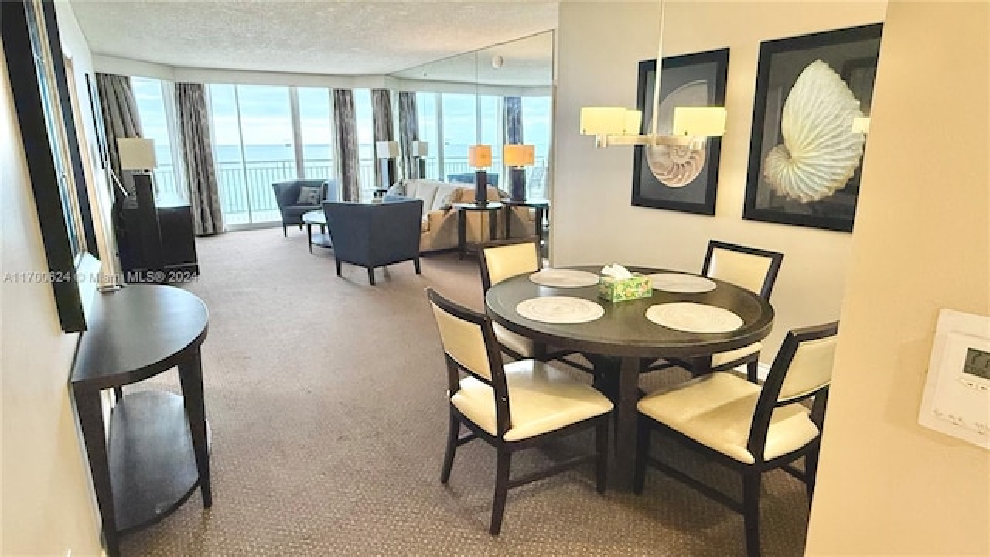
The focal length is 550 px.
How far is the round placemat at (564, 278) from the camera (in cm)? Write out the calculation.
Opposite edges: (529, 277), (598, 279)
Physical size ≈ 36.3 cm
Apparent size = sqrt((598 - 529)^2 + (279 - 277)^2) = 69 px
Distance from the camera = focal length * physical size / apparent size = 550 * 36.3 / 69 = 289.3 cm
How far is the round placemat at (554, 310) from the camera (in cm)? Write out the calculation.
Opposite edges: (515, 310), (604, 310)
Physical size ≈ 37.2 cm
Apparent size = 604 - 515 = 89 px
Distance from the camera = focal length * physical size / apparent size = 550 * 37.2 / 89 = 229.9 cm
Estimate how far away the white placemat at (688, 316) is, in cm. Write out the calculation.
Opposite edges: (645, 312), (744, 324)
Physical size ≈ 40.0 cm
Apparent size = sqrt((744 - 645)^2 + (324 - 312)^2) = 100 px
Distance from the camera = focal length * physical size / apparent size = 550 * 40.0 / 100 = 220.0 cm
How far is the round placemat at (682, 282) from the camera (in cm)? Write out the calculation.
Opposite edges: (649, 281), (717, 286)
Physical size ≈ 33.9 cm
Apparent size = sqrt((717 - 649)^2 + (286 - 281)^2) = 68 px
Distance from the camera = focal length * physical size / apparent size = 550 * 33.9 / 68 = 274.2 cm
